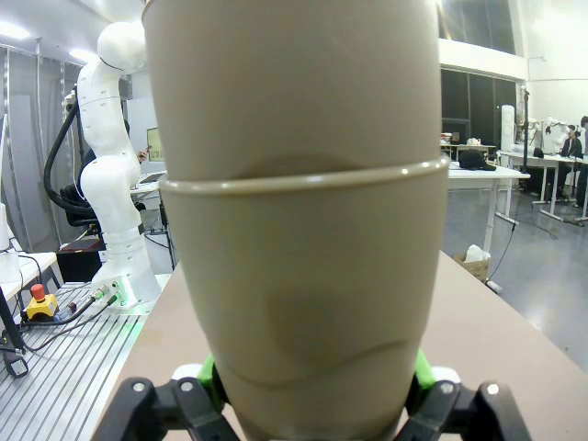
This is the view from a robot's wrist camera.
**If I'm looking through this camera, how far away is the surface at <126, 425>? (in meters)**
0.070 meters.

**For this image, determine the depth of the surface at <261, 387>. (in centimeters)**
8.6 centimeters.

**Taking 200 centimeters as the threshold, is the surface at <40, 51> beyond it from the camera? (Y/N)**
Y.

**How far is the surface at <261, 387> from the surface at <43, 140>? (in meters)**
5.137 meters.

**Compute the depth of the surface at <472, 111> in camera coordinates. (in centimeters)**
568.2 centimeters.

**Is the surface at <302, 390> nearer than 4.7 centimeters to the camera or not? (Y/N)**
N.

